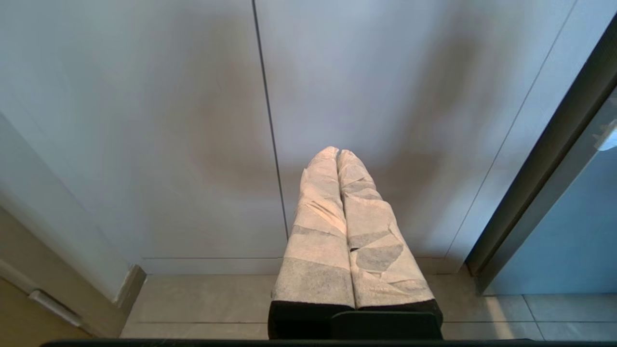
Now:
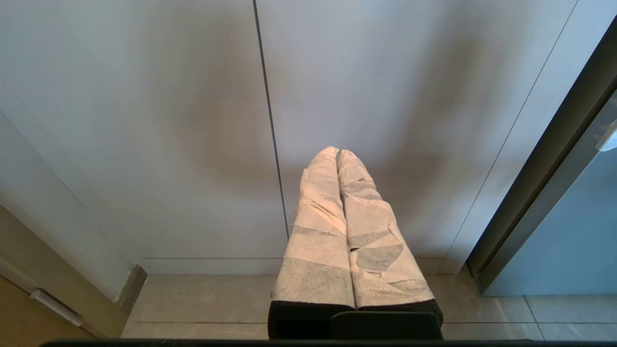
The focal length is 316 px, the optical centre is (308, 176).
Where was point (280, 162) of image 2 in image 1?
[279, 162]
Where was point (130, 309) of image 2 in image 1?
[130, 309]
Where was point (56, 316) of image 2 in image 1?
[55, 317]
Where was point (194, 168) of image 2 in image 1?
[193, 168]
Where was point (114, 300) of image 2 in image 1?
[114, 300]
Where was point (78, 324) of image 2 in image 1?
[77, 324]
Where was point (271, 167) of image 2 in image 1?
[270, 167]
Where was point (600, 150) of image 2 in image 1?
[599, 149]
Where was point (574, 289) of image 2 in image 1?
[573, 288]
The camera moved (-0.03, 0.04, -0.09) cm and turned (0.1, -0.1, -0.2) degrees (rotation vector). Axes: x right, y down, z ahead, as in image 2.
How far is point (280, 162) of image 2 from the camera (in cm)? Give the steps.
In image 1: (279, 162)
Lens distortion: small
Corrected for the turn = (279, 162) rotated by (-0.1, 0.1, 0.2) degrees = (280, 162)
Shift in x = 280 − 280 = 0 px, too small to triangulate
Estimated depth ≈ 65.3 cm
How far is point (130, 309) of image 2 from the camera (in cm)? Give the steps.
In image 1: (130, 309)
Lens distortion: small
Corrected for the turn = (130, 309) rotated by (-0.1, 0.1, 0.2) degrees = (130, 309)
Shift in x = 130 − 130 = 0 px, too small to triangulate
Estimated depth ≈ 90.3 cm
